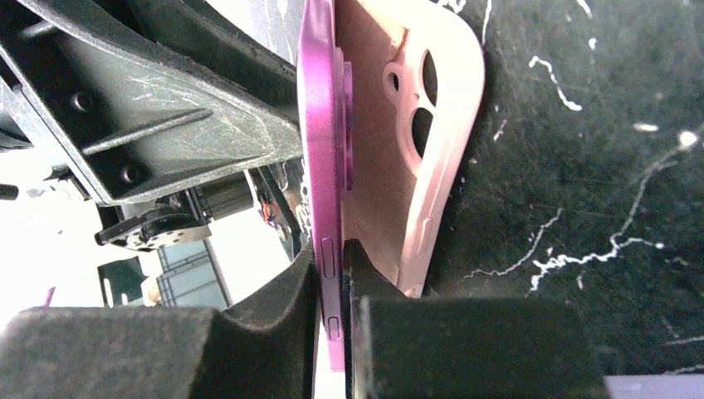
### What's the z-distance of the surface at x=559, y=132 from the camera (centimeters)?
6.8 cm.

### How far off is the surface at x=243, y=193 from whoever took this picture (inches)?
Somewhere near 14.9 in.

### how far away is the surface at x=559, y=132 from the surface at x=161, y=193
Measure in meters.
Around 0.136 m, point to point.

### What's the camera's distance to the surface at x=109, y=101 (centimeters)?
Approximately 12.8 cm.

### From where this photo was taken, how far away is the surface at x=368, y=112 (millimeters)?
It's roughly 122 mm from the lens.

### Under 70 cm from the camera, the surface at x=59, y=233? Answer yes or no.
Yes.

